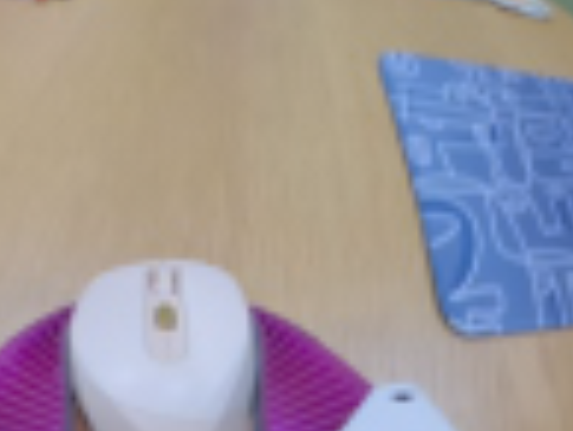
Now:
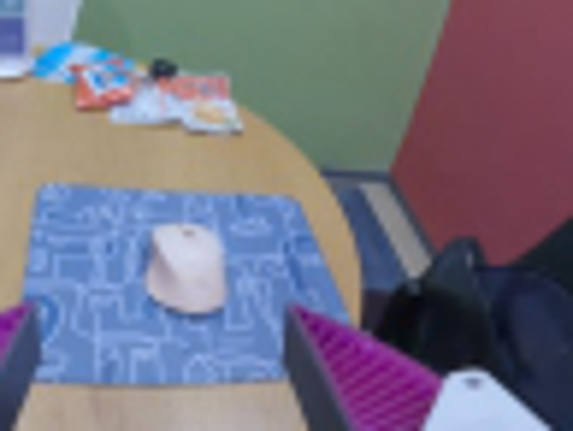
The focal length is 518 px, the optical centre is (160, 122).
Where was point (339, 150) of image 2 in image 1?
hidden
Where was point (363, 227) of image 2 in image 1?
hidden
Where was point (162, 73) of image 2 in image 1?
out of view
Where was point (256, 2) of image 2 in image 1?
out of view
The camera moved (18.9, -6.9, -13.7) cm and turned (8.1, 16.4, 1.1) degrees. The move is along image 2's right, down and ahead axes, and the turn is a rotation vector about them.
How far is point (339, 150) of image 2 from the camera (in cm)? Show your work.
Match in image 1: hidden, so can't triangulate
Depth by eye ≈ 189.7 cm
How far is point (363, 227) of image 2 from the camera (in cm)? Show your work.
Match in image 1: hidden, so can't triangulate
Depth by eye ≈ 172.9 cm
